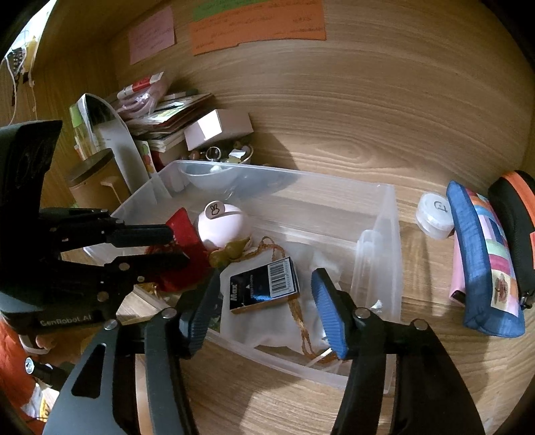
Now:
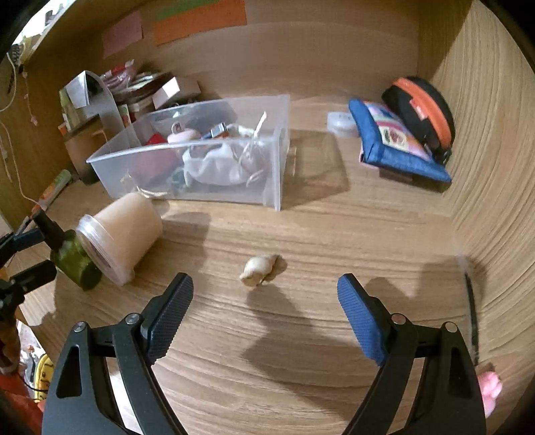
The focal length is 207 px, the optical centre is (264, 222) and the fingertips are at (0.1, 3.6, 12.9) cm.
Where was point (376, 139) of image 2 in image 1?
[486, 297]
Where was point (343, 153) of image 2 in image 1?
[433, 268]
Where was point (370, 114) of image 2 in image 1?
[483, 235]
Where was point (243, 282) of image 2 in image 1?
out of view
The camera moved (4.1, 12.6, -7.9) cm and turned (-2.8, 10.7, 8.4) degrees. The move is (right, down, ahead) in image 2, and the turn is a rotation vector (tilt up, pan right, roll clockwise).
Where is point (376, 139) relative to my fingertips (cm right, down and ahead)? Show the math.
Match in image 1: (486, 297)
Lens distortion: too large to triangulate
Estimated depth ≈ 19.5 cm
Right of the camera ≈ 12.7 cm
Down from the camera ≈ -9.5 cm
From the fingertips = (right, down, depth) − fingertips = (12.7, -9.5, 19.5) − (0.1, 3.6, 12.9) = (12.6, -13.1, 6.6) cm
Between the fingers? no
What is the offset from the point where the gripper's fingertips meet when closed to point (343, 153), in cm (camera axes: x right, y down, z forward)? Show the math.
Match in image 1: (433, 268)
Lens distortion: too large to triangulate
Estimated depth ≈ 28.1 cm
Right of the camera ≈ 11.9 cm
Down from the camera ≈ -10.4 cm
From the fingertips = (right, down, depth) − fingertips = (11.9, -10.4, 28.1) − (0.1, 3.6, 12.9) = (11.8, -14.0, 15.2) cm
Between the fingers? no
